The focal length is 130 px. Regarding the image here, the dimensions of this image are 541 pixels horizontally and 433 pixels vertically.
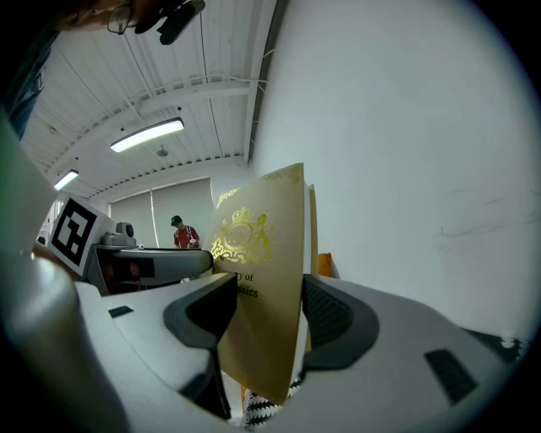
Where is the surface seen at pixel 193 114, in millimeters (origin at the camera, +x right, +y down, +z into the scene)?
(-1124, -1454, 1374)

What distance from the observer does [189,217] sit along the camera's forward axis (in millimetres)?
2739

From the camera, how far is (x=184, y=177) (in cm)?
267.1

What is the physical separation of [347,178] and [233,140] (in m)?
2.45

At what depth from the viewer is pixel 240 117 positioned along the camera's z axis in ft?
5.57

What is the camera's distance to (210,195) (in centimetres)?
288.0

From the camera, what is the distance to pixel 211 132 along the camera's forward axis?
1864 mm

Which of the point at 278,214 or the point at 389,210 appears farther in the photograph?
the point at 389,210

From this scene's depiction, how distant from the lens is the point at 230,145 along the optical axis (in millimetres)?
2360

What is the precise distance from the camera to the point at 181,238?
7.252ft

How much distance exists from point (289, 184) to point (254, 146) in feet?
8.55

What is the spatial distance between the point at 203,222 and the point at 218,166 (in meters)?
1.41

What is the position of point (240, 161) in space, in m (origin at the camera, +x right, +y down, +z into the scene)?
(-0.784, -1.324, 2.945)

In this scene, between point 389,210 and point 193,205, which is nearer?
point 389,210

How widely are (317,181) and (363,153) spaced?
0.35 metres

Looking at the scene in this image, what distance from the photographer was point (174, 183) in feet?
8.65

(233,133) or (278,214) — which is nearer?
(278,214)

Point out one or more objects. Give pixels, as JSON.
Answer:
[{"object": "book", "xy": [259, 304]}]
